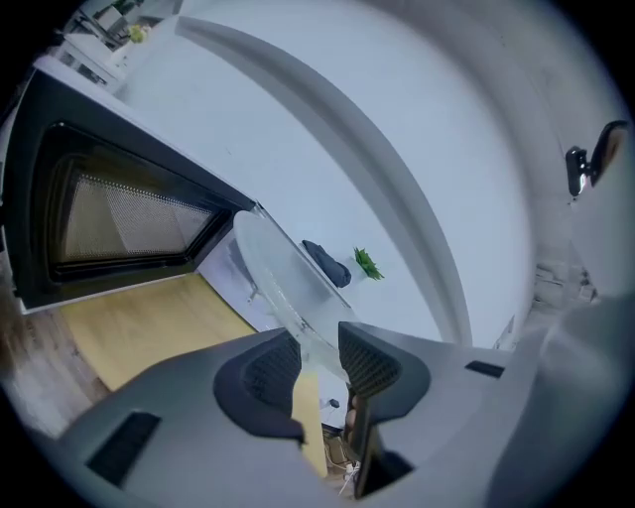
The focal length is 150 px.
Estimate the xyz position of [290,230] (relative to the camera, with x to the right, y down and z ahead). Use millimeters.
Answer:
(-120, -99, 635)

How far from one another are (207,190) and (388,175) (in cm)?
68.6

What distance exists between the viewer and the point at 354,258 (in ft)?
1.71

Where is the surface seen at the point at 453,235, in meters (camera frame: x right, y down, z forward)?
(0.604, -0.080, 0.531)

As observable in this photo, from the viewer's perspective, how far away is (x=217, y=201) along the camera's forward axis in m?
0.20

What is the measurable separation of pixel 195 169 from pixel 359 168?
65.0cm

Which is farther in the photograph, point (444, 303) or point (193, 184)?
point (444, 303)

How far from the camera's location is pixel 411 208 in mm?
622

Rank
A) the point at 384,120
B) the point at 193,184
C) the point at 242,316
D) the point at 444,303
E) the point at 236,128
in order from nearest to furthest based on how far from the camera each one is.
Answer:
1. the point at 193,184
2. the point at 242,316
3. the point at 384,120
4. the point at 236,128
5. the point at 444,303

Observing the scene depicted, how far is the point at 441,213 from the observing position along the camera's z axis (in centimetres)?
51.0

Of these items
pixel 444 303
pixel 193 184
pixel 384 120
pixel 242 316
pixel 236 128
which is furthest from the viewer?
pixel 444 303

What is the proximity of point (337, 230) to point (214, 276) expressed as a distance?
49.6cm

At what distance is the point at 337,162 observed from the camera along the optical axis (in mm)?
598

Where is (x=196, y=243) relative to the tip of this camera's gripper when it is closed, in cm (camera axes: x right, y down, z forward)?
(-25.4, -7.4, 14.6)

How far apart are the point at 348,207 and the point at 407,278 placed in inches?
18.99

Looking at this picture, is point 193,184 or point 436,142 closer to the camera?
point 193,184

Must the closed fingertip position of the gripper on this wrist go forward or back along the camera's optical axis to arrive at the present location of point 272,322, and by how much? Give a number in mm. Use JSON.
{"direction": "forward", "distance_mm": 297}

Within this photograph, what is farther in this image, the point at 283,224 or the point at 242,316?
the point at 283,224

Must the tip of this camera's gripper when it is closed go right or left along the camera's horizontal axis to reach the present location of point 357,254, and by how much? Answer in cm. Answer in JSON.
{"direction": "right", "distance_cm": 12.9}

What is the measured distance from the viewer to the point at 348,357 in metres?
0.09

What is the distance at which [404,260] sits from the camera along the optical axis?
0.70m

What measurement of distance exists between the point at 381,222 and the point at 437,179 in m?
0.31

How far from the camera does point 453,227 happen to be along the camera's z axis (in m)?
0.53

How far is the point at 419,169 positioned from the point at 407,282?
552 mm

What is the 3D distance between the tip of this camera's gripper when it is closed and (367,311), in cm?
71.9

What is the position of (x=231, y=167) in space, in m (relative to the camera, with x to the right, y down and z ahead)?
(-0.388, -0.388, 0.565)

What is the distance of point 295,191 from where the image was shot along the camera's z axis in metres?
0.61
